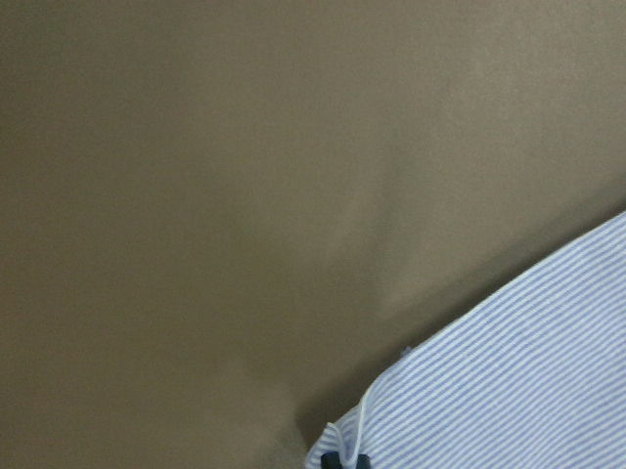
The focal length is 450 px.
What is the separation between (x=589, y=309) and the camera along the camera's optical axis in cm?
17.9

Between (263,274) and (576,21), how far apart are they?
16.3 cm

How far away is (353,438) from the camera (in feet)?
0.506

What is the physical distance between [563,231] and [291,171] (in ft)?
0.369

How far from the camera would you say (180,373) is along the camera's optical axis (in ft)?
0.528

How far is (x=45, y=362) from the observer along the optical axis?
0.506ft

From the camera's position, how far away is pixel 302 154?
168mm

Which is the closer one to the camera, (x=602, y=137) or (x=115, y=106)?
(x=115, y=106)

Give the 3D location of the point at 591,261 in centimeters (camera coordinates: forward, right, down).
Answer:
(17.9, 10.9, 1.0)

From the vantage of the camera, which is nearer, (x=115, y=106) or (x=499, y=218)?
(x=115, y=106)

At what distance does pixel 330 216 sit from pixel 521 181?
3.11 inches

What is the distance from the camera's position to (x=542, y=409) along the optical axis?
0.175 metres

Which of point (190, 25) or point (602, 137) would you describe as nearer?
point (190, 25)

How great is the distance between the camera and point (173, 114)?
6.35 inches

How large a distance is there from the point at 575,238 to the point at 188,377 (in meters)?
0.158

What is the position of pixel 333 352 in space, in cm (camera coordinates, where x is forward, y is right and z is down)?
(16.9, 0.7, 4.3)

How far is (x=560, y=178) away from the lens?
184 millimetres

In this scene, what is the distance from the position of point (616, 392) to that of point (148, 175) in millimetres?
200

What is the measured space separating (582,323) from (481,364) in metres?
0.046

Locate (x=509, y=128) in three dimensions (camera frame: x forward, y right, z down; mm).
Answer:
(181, 78, -43)

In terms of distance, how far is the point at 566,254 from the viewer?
0.177 metres
